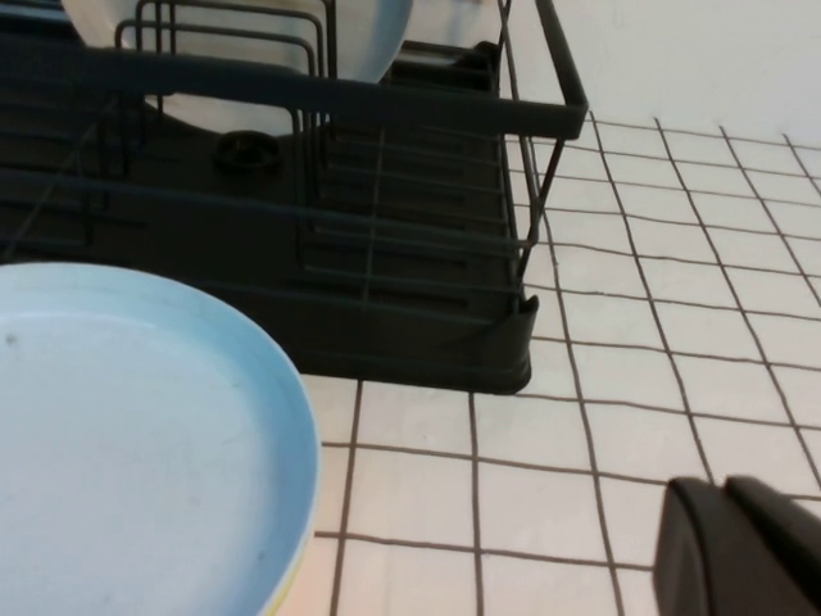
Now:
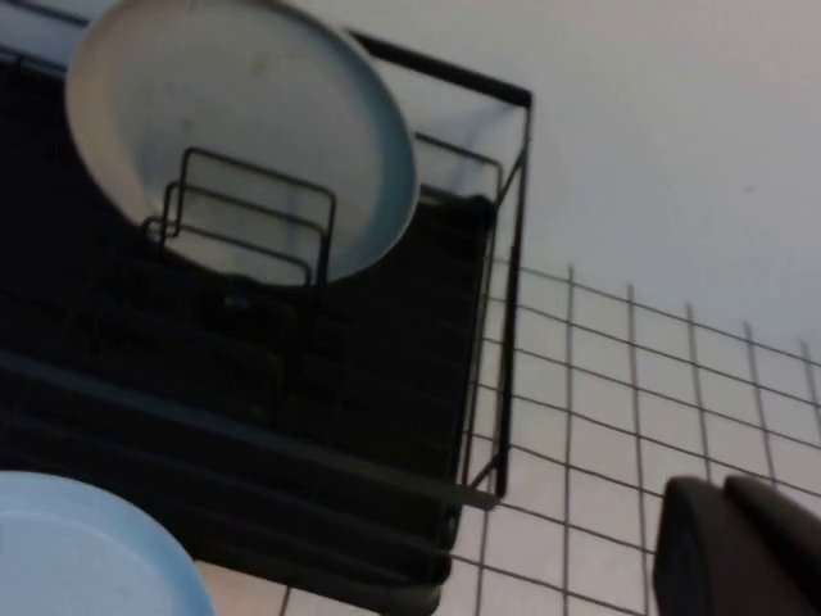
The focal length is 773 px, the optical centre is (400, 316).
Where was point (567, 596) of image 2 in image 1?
[672, 357]
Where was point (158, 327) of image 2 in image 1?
[167, 178]
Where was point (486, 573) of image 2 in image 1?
[575, 346]
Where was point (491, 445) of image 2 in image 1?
[549, 246]
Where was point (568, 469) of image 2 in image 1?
[638, 258]
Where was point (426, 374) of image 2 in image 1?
[462, 194]
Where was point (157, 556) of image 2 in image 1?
[206, 333]
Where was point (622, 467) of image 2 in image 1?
[694, 251]
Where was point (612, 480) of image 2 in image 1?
[687, 261]
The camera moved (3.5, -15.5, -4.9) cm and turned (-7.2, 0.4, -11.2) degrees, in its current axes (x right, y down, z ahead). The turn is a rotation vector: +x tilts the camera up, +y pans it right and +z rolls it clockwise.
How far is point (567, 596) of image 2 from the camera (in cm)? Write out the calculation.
Match in image 1: (672, 357)
Lens distortion: small
Without the rotation = (672, 357) rotated by (7.2, -0.4, 11.2) degrees = (662, 312)
Shift in y = 312 - 596 = -284 px
Pixels from centre = 312 - 316 = -4 px
Depth = (focal length · move down - pixels from centre · move ahead) / shift = (773 · (-15.5) - (-4) · (-4.9)) / (-284) = (-11981.5 - 19.6) / (-284) = -12001.1 / (-284) = 42.3 cm
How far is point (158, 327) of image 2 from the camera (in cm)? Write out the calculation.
Match in image 1: (167, 178)
Lens distortion: small
Without the rotation = (167, 178) rotated by (7.2, -0.4, 11.2) degrees = (195, 30)
Shift in y = 30 - 327 = -297 px
Pixels from centre = 30 - 316 = -286 px
Depth = (focal length · move down - pixels from centre · move ahead) / shift = (773 · (-15.5) - (-286) · (-4.9)) / (-297) = (-11981.5 - 1401.4) / (-297) = -13382.9 / (-297) = 45.1 cm
